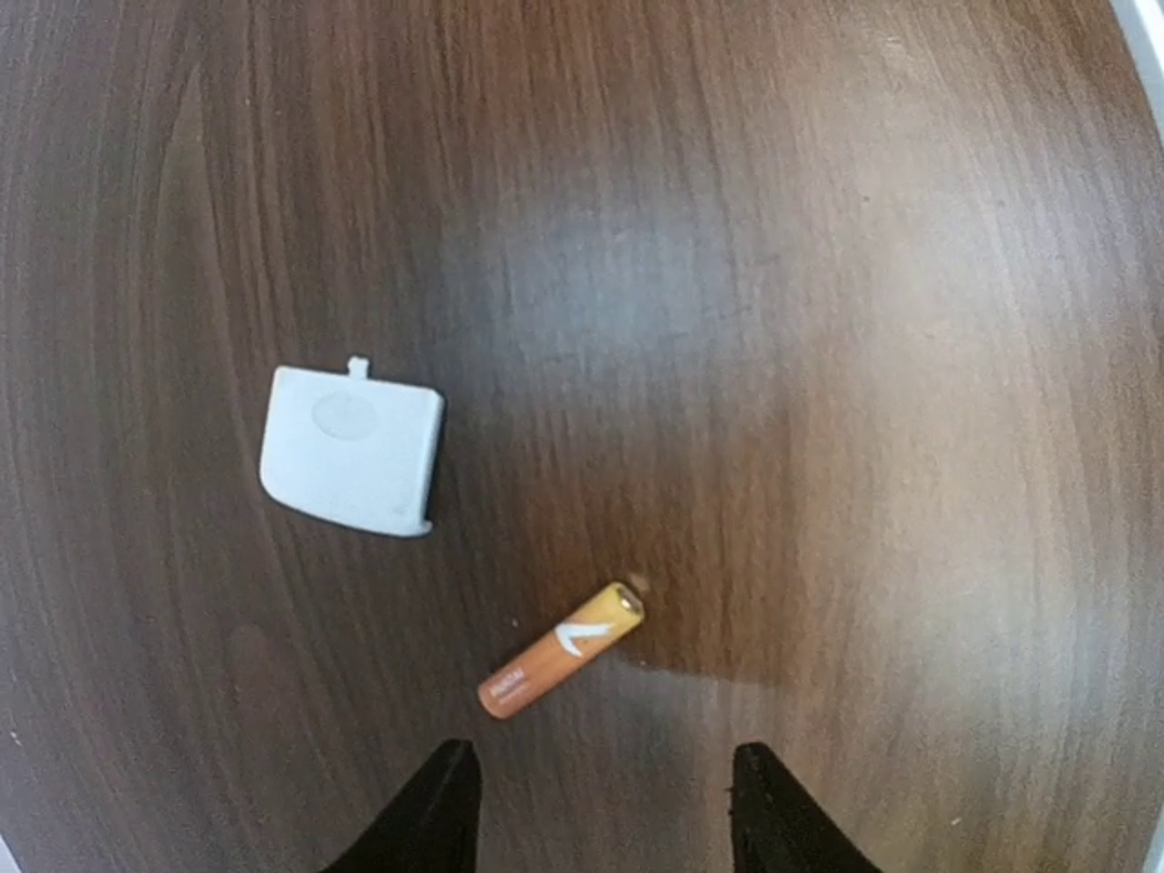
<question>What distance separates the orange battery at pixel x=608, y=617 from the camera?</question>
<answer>13 centimetres</answer>
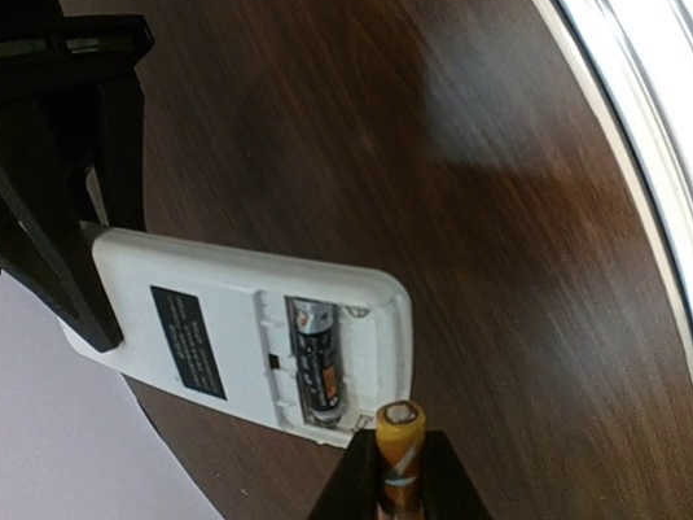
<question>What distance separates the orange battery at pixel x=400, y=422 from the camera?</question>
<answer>8 centimetres</answer>
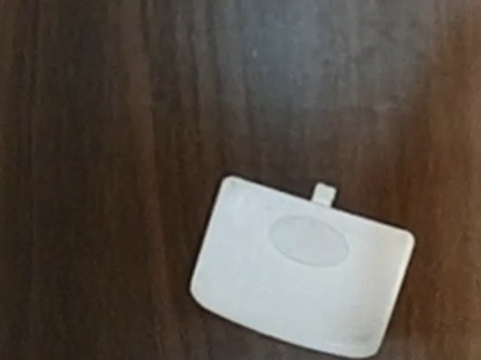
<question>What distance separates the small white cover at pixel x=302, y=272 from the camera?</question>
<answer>14 centimetres</answer>
